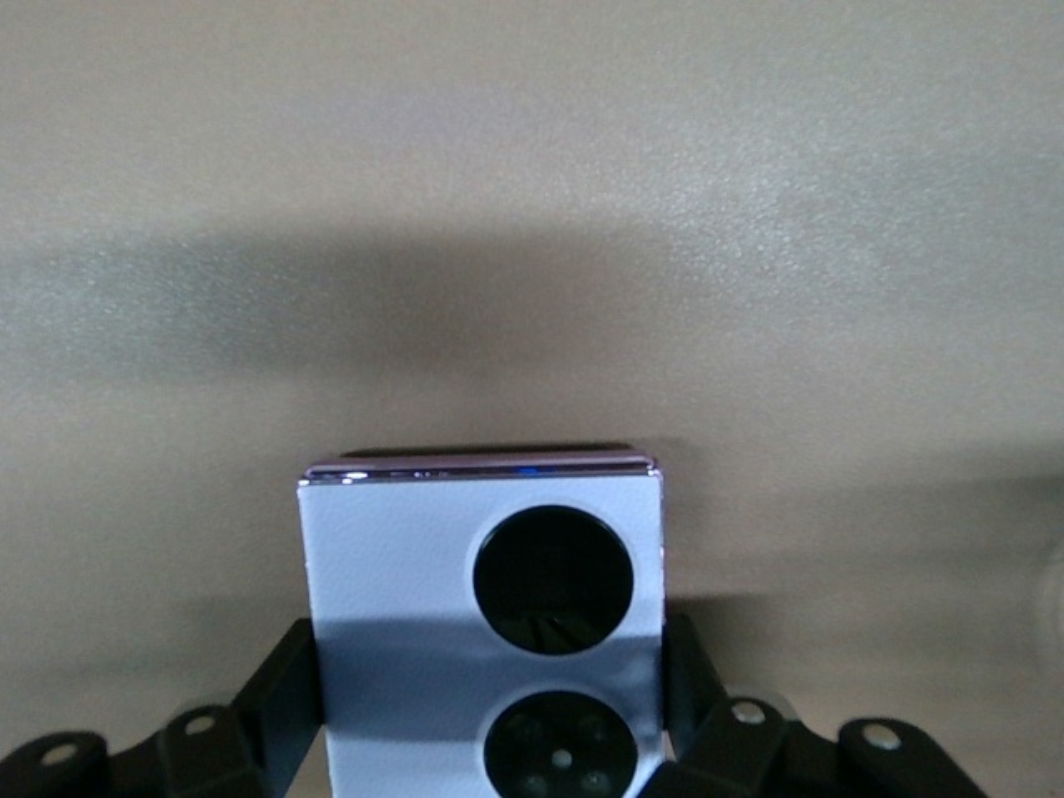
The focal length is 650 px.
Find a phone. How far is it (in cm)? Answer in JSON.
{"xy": [486, 582], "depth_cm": 12.7}
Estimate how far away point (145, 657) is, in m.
0.154
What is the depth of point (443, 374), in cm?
13.8
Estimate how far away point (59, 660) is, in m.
0.155
